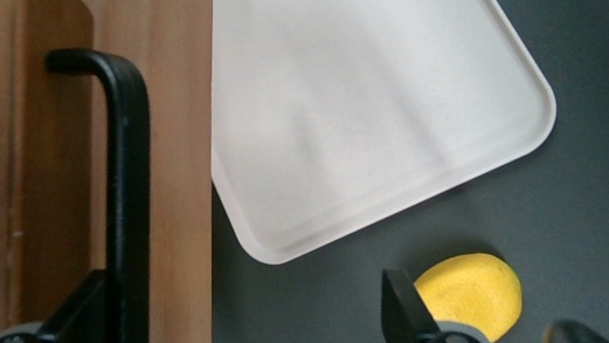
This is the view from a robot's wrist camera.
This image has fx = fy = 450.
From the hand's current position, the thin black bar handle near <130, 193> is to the left.
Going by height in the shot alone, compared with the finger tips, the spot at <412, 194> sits higher.
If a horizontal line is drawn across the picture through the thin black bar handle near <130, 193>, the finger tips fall below it.
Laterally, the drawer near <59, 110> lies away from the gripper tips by 6.2 cm to the left.
